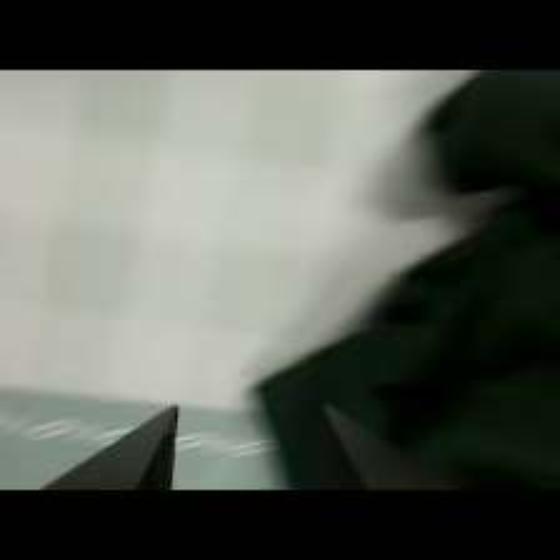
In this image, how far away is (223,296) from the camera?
0.310m

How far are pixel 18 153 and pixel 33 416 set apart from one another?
0.449ft

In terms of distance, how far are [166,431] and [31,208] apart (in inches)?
6.75

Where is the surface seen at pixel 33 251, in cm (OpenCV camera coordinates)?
(-10.8, -3.1, 29.6)

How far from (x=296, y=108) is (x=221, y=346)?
5.14 inches

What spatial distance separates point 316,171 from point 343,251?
0.148 feet

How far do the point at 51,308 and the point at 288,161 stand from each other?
0.146 metres

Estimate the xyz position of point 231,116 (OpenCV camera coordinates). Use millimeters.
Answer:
(-6, -98, 288)

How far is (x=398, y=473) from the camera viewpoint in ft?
0.455

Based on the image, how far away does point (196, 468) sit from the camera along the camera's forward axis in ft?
1.070

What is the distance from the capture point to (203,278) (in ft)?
1.007

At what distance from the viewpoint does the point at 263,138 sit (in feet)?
0.958

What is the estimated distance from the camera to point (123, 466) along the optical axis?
14.2 cm

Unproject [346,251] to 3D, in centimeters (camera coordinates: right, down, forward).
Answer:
(5.6, -3.2, 31.0)

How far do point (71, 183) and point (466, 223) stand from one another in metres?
0.211

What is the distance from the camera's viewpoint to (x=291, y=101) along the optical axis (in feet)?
0.944

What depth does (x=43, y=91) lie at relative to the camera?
279 millimetres

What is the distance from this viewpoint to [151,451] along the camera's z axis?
155 mm
